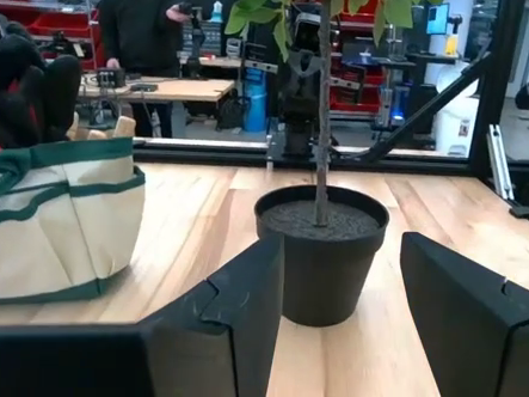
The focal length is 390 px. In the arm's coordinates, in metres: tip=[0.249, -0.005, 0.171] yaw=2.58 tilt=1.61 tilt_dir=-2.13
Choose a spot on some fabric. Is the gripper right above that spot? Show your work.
Fabric: at (35, 209)
Going straight down, the gripper lands: below the image
Error right in the image ~ -0.228 m
Error up in the image ~ 0.189 m
Image right, in the arm's axes = (cos(yaw), sin(yaw)) = (cos(2.58), sin(2.58)) = (-0.846, 0.533)
Image up, in the arm's axes = (-sin(yaw), cos(yaw)) = (-0.533, -0.846)
Move = error right * image right + error up * image up = -0.228 * (-0.846, 0.533) + 0.189 * (-0.533, -0.846) = (0.092, -0.281) m
Goal = tip + move = (0.249, -0.005) + (0.092, -0.281) = (0.341, -0.286) m
Distance to move = sqrt(0.092**2 + (-0.281)**2) = 0.296 m
Lined up (within 0.02 m)? 0.296 >= 0.02, so no
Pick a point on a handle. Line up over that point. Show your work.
Handle: at (11, 159)
Going straight down, the gripper lands: below the image
Error right in the image ~ -0.244 m
Error up in the image ~ 0.194 m
Image right, in the arm's axes = (cos(yaw), sin(yaw)) = (cos(2.58), sin(2.58)) = (-0.846, 0.533)
Image up, in the arm's axes = (-sin(yaw), cos(yaw)) = (-0.533, -0.846)
Move = error right * image right + error up * image up = -0.244 * (-0.846, 0.533) + 0.194 * (-0.533, -0.846) = (0.103, -0.294) m
Goal = tip + move = (0.249, -0.005) + (0.103, -0.294) = (0.352, -0.299) m
Distance to move = sqrt(0.103**2 + (-0.294)**2) = 0.312 m
Lined up to begin with (within 0.02 m)? 0.312 >= 0.02, so no
